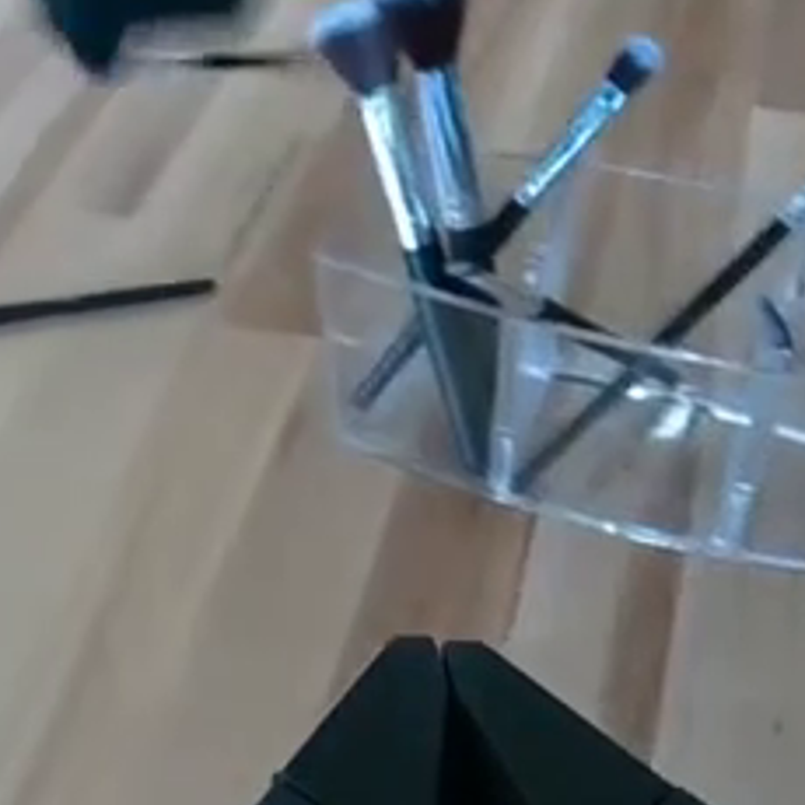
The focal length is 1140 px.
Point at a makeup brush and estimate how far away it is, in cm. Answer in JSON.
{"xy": [355, 43], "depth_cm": 30.7}
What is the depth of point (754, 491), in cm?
34.6
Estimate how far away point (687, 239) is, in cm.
42.0
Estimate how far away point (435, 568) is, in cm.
33.6
